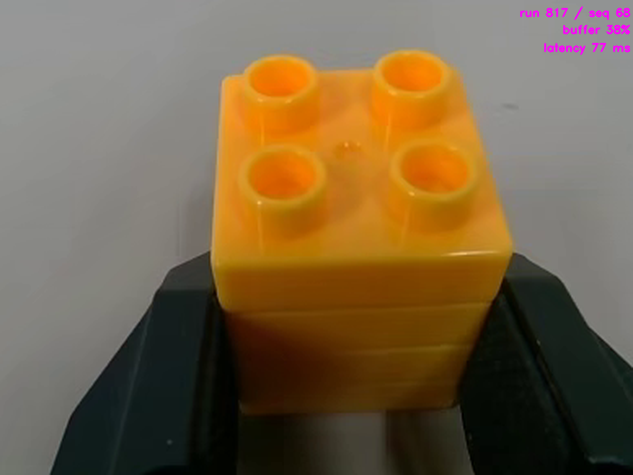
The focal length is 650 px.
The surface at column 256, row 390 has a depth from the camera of 0.090 m.
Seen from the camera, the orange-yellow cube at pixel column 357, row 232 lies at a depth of 0.071 m.
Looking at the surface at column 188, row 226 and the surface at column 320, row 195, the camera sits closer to the surface at column 320, row 195.
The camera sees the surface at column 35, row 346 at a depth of 0.098 m.
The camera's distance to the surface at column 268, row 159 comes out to 0.072 m.
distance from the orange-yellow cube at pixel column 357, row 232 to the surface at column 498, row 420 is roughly 0.027 m
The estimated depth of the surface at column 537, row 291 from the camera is 0.075 m.
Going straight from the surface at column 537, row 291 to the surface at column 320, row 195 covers 0.028 m.
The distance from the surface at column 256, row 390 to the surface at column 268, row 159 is 0.035 m.
